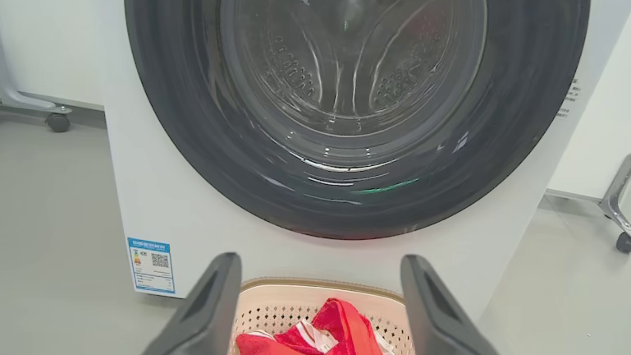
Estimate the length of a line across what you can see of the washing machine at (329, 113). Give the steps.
Real size: about 60.6 cm
Edges: (106, 113), (579, 113)
Size in the image = 579 - 106 = 473 px
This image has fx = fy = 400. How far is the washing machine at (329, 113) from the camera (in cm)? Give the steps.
Depth = focal length * real size / size in the image = 400 * 60.6 / 473 = 51.2 cm
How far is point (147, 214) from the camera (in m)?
0.604
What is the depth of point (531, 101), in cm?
45.1
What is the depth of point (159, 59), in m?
0.472
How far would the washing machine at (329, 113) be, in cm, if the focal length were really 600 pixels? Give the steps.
Depth = focal length * real size / size in the image = 600 * 60.6 / 473 = 76.9 cm
